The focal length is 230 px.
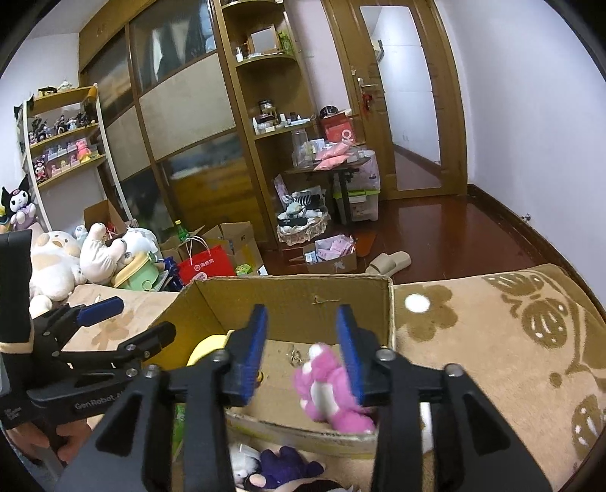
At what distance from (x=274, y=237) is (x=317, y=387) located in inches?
48.39

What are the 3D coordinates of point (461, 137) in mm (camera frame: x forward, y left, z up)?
(1356, -1241, 888)

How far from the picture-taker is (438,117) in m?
1.327

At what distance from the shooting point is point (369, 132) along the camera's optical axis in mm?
1499

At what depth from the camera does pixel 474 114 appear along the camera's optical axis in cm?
117.8

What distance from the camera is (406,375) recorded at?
65 mm

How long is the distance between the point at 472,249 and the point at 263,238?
125.2 cm

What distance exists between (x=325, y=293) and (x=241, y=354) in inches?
6.11

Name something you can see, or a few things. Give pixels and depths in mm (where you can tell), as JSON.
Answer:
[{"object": "open cardboard box", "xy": [295, 299], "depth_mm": 247}, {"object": "round yellow plush", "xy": [208, 348]}, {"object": "purple plush", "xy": [287, 467]}]

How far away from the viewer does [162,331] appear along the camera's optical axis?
0.477 ft

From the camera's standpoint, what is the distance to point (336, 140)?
55.46 inches

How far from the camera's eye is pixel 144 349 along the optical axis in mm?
119

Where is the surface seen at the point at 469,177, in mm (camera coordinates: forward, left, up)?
(1507, -1393, 618)

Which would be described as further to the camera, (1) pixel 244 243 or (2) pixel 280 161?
(2) pixel 280 161

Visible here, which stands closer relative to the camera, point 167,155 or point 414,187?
point 167,155

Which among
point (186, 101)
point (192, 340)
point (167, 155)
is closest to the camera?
point (192, 340)

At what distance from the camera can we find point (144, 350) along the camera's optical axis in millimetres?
119

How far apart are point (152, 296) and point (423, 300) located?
55.5 cm
